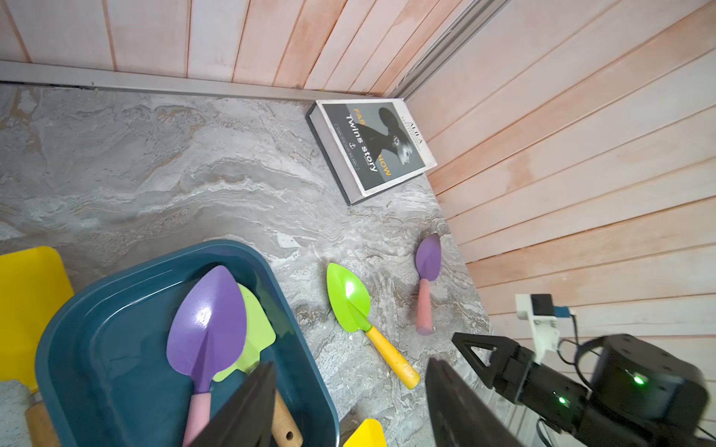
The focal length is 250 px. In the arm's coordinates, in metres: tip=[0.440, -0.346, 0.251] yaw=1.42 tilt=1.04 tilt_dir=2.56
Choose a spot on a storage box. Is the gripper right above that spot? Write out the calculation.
Storage box: pixel (97, 308)
Where the gripper would land: (228, 359)
Error right in the picture ≈ -0.111 m
Error up in the picture ≈ 0.037 m
Picture right, in the arm's axes = (cos(yaw), sin(yaw)) = (cos(1.42), sin(1.42)) = (0.150, 0.989)
Picture up, in the arm's axes = (-sin(yaw), cos(yaw)) = (-0.989, 0.150)
Move = error right × picture right + error up × picture up = -0.111 × (0.150, 0.989) + 0.037 × (-0.989, 0.150) = (-0.053, -0.104) m
Target = tip + move = (0.440, -0.346) + (-0.053, -0.104) = (0.387, -0.450) m
Length of the move = √((-0.053)² + (-0.104)²) = 0.117 m
Lined up (within 0.02 m)? 0.117 ≥ 0.02, so no
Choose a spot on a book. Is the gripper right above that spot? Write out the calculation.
Book: pixel (371, 146)
Where the gripper would land: (228, 359)
Error right in the picture ≈ 0.175 m
Error up in the picture ≈ 0.325 m
Picture right, in the arm's axes = (cos(yaw), sin(yaw)) = (cos(1.42), sin(1.42)) = (0.150, 0.989)
Picture up, in the arm's axes = (-sin(yaw), cos(yaw)) = (-0.989, 0.150)
Move = error right × picture right + error up × picture up = 0.175 × (0.150, 0.989) + 0.325 × (-0.989, 0.150) = (-0.295, 0.222) m
Target = tip + move = (0.440, -0.346) + (-0.295, 0.222) = (0.145, -0.124) m
Length of the move = √((-0.295)² + 0.222²) = 0.369 m
Lined up (within 0.02 m)? 0.369 ≥ 0.02, so no
